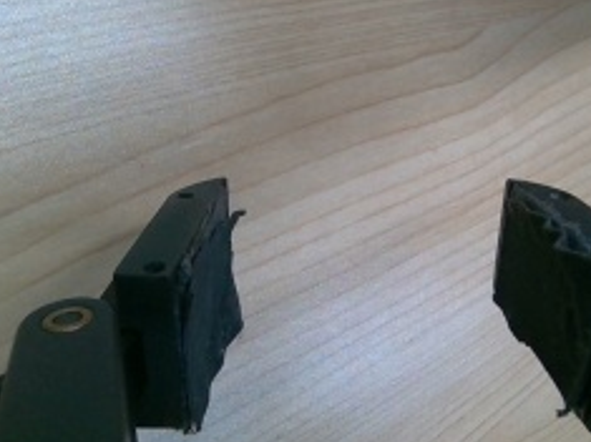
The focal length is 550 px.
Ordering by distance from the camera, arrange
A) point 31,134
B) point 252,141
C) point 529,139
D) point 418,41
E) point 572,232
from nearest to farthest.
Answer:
point 572,232 → point 31,134 → point 252,141 → point 418,41 → point 529,139

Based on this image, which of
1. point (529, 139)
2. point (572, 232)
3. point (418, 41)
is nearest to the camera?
point (572, 232)

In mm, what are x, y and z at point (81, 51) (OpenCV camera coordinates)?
(-44, -35, 113)

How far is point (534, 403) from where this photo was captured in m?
0.19

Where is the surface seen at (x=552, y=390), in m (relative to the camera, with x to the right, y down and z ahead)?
(0.091, 0.060, 0.191)

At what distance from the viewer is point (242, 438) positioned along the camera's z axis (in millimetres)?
136

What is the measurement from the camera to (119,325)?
0.243ft

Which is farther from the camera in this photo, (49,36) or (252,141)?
(252,141)

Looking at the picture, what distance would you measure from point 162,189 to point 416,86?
78 millimetres

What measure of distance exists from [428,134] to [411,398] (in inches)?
3.06

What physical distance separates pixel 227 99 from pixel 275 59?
0.054ft

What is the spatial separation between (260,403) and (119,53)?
3.51 inches

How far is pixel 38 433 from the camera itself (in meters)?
0.05

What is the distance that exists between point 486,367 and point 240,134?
0.11m

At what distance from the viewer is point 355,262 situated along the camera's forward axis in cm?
14.8

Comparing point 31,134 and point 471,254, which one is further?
point 471,254

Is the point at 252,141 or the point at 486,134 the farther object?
the point at 486,134

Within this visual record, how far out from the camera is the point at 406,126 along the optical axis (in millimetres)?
153

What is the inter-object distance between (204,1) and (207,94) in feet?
0.07

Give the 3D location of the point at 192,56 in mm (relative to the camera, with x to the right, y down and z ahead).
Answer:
(-23, -38, 124)

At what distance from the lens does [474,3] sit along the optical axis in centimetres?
16.2

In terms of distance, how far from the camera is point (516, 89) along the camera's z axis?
0.17 m

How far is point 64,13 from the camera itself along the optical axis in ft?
0.36
